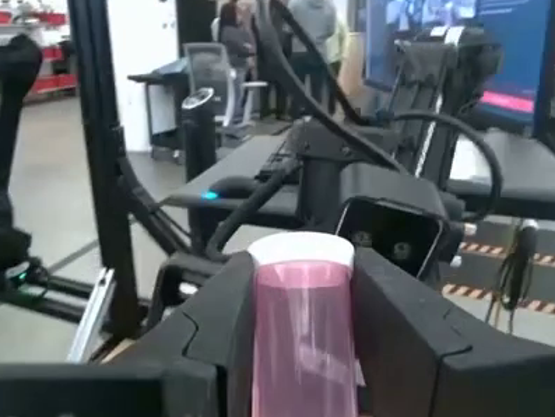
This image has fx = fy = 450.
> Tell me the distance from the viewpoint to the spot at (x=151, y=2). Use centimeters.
397.9 cm.
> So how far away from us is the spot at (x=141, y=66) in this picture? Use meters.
4.079 m.
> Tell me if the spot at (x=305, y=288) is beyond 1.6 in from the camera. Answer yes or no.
Yes.
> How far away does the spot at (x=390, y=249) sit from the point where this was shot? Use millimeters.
208 mm.
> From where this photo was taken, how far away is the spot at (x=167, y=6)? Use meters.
4.084 m.
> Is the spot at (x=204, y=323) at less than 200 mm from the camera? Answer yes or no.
Yes.
